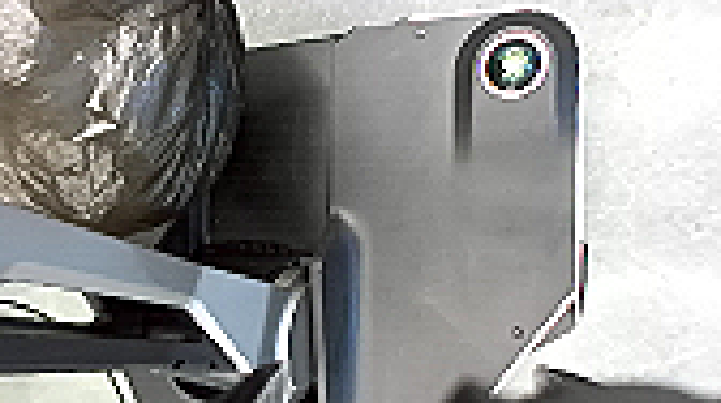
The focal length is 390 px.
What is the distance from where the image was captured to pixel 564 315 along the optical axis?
338 mm

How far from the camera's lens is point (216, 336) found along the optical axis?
280 mm

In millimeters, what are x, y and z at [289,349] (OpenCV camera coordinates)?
(-61, 130, 338)

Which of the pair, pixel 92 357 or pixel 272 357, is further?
pixel 272 357

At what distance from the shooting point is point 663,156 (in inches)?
21.10

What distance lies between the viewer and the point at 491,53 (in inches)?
12.92

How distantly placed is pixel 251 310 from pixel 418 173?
0.624 feet

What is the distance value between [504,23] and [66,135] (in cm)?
34.7

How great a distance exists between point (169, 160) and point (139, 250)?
0.316 feet

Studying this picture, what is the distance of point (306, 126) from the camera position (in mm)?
446

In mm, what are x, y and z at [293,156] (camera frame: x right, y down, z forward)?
(-76, -52, 449)

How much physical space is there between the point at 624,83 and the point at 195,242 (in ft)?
2.008

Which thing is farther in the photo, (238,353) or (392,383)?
(392,383)

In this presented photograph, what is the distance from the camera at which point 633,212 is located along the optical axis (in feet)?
1.829

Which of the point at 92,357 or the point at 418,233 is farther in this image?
the point at 418,233

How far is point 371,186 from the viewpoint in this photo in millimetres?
380

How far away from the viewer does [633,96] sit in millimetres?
537

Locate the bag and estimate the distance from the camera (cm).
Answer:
(118, 109), 27.0 cm
